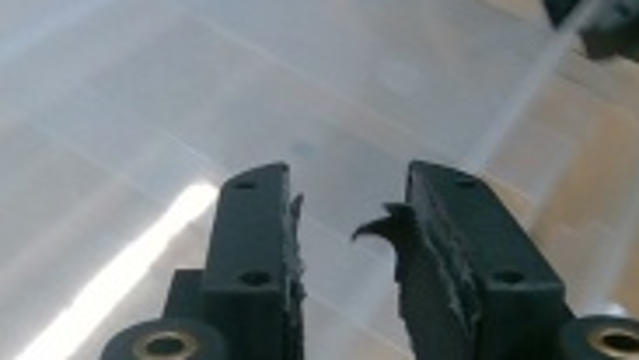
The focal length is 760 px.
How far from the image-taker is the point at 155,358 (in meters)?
0.073

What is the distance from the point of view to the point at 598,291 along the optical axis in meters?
0.253

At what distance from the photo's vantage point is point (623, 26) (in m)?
0.212

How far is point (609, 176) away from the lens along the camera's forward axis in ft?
1.466

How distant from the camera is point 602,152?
18.13 inches

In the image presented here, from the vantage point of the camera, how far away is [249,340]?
0.079 metres

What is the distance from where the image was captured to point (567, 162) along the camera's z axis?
1.468 feet
